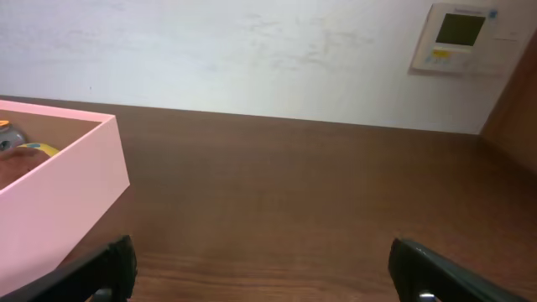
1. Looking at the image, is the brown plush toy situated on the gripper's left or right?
left
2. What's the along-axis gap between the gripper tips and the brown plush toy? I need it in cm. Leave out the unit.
14.7
